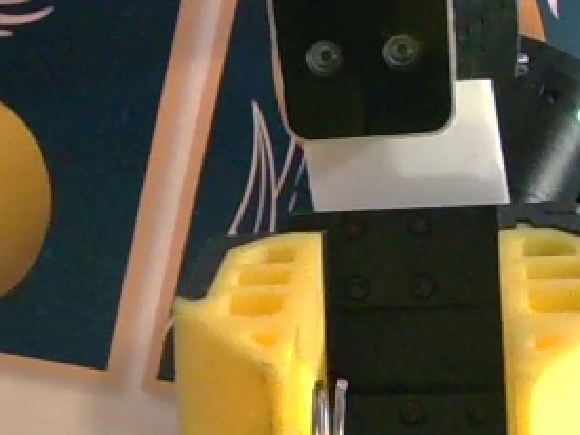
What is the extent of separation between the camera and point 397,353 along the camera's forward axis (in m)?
0.20

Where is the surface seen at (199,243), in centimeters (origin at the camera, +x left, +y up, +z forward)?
(7.4, -2.1, 68.9)

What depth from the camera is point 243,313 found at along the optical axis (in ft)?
0.53

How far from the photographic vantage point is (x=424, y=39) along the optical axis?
0.630 feet

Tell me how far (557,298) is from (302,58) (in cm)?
8.4

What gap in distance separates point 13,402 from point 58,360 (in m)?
0.05

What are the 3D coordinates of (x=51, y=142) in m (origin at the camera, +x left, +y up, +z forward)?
(0.188, 0.060, 0.661)

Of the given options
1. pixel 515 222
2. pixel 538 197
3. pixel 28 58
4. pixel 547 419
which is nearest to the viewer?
pixel 547 419

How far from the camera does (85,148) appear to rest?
0.66 meters

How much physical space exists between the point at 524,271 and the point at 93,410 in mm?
605

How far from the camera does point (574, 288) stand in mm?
150

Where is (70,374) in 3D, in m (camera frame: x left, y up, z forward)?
(0.181, -0.130, 0.699)

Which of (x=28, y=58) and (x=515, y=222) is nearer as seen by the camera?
(x=515, y=222)

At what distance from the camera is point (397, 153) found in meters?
0.22

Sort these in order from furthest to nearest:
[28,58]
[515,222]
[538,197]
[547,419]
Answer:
[28,58]
[538,197]
[515,222]
[547,419]

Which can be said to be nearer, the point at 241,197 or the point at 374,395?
the point at 374,395

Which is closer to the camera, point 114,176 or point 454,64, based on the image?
point 454,64

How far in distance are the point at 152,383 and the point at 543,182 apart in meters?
0.51

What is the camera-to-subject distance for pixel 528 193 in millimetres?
267

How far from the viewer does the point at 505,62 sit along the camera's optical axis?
7.95 inches

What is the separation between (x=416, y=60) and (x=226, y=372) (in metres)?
0.09

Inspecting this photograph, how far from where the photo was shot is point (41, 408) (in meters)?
0.70

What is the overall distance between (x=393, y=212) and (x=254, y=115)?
1.578 ft
